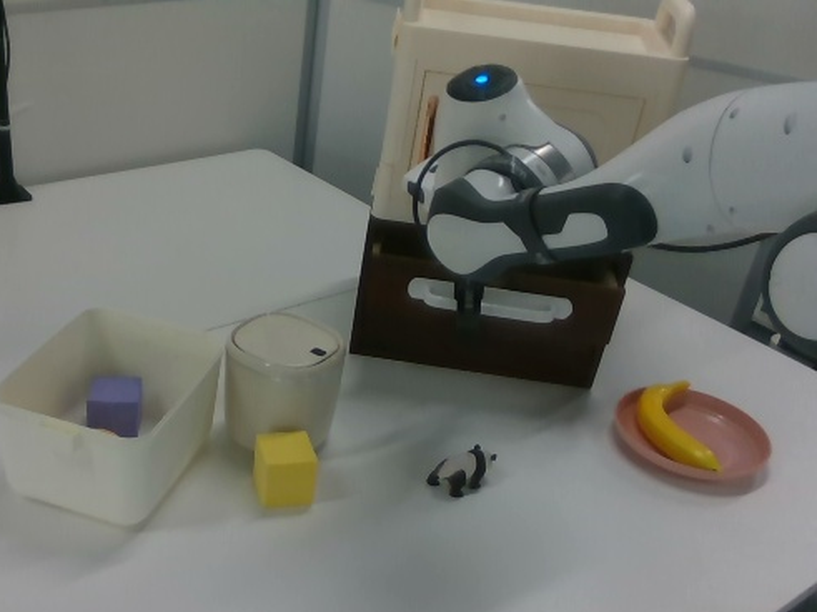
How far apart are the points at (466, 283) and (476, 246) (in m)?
0.232
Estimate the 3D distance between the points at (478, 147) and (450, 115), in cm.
4.2
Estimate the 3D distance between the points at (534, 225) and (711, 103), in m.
0.166
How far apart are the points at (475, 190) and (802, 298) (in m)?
0.363
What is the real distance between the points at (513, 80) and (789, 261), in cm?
41.0
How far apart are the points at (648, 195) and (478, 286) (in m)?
0.384
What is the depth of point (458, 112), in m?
0.979
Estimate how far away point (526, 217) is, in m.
0.873
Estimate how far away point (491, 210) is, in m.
0.908
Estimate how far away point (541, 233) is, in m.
0.869
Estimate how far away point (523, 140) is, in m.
0.966
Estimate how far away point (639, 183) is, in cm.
78.8
